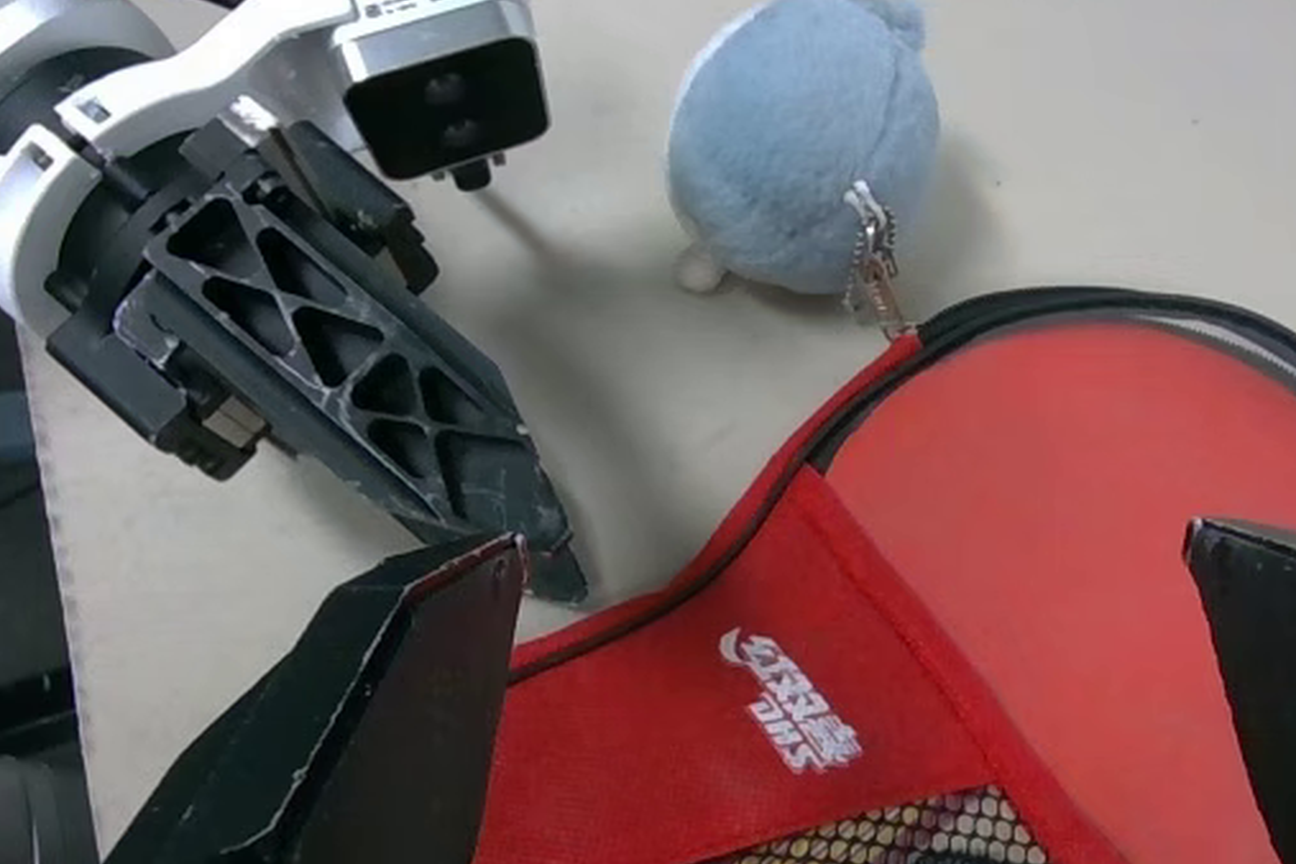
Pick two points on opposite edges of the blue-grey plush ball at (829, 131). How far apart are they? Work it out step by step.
Real span ≈ 6.9 cm
Edges: (672, 107), (937, 148)
Span in the image = sqrt((937 - 672)^2 + (148 - 107)^2) = 268 px
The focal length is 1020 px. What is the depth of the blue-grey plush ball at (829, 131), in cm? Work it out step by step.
Depth = focal length * real span / span in the image = 1020 * 6.9 / 268 = 26.3 cm
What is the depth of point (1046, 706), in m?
0.22
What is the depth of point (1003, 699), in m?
0.22
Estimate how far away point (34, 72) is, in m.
0.19
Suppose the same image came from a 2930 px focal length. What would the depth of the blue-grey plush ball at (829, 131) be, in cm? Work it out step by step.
Depth = focal length * real span / span in the image = 2930 * 6.9 / 268 = 75.4 cm
